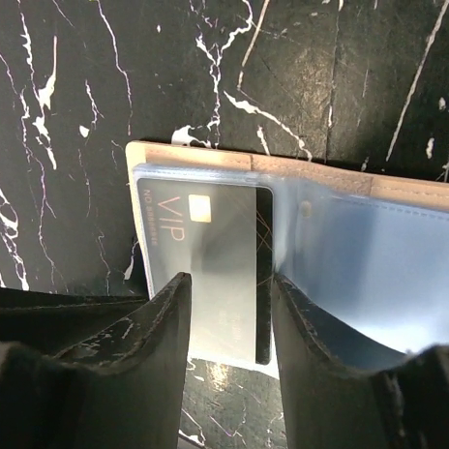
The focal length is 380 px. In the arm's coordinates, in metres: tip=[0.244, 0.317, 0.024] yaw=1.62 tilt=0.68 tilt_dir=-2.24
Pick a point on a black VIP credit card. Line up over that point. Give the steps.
Black VIP credit card: at (208, 231)
Where the gripper would land: (239, 279)
Error right in the image ≈ -0.012 m
Error up in the image ≈ 0.020 m
Image right, in the arm's axes = (cos(yaw), sin(yaw)) = (cos(1.62), sin(1.62)) = (-0.049, 0.999)
Image up, in the arm's axes = (-sin(yaw), cos(yaw)) = (-0.999, -0.049)
Move = error right * image right + error up * image up = -0.012 * (-0.049, 0.999) + 0.020 * (-0.999, -0.049) = (-0.019, -0.013) m
New position = tip + move = (0.244, 0.317) + (-0.019, -0.013) = (0.225, 0.304) m
Distance to move = sqrt((-0.019)^2 + (-0.013)^2) = 0.023 m
Lined up before the move (within 0.02 m)? 0.023 >= 0.02, so no
